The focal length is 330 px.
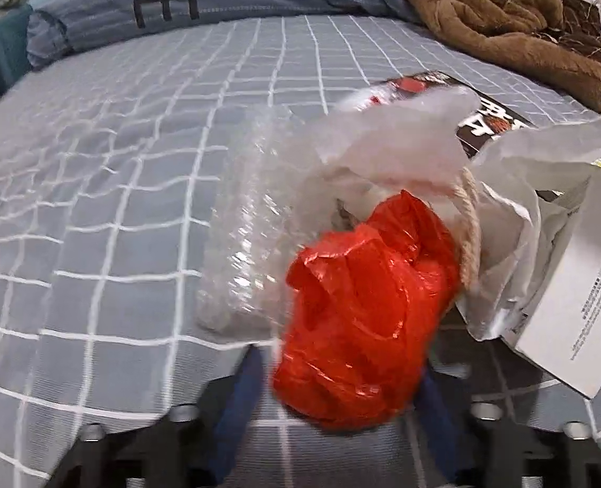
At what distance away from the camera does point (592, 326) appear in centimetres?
6.9

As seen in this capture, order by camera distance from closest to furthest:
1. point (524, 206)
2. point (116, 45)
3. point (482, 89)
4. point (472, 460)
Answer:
1. point (472, 460)
2. point (524, 206)
3. point (482, 89)
4. point (116, 45)

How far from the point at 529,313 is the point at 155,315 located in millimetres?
154

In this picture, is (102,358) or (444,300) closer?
(444,300)

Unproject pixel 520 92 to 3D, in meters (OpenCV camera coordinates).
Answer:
(0.320, -0.239, 0.368)

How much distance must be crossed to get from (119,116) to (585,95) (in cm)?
73.1

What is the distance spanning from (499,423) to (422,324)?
1.44 inches

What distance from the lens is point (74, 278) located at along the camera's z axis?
0.515 ft

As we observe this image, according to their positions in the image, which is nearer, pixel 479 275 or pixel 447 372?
pixel 479 275

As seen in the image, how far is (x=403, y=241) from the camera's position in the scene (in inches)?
3.76

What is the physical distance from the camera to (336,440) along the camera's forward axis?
0.11m

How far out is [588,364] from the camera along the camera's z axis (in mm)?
68

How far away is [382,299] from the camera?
0.09 meters

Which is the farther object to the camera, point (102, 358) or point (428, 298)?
point (102, 358)

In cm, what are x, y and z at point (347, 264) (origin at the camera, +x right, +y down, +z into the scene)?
(1.3, 0.6, 9.0)

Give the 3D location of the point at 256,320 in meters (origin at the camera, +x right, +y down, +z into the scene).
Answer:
(-0.019, 0.032, 0.136)

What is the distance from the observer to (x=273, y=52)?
0.41 m

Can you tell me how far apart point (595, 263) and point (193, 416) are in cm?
12.6

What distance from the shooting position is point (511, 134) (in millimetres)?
74

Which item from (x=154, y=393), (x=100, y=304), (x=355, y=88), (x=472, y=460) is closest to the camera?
(x=472, y=460)

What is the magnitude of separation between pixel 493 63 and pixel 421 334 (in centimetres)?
62.7

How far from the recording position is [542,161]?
7.6 centimetres

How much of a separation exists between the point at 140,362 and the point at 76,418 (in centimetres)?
4.5
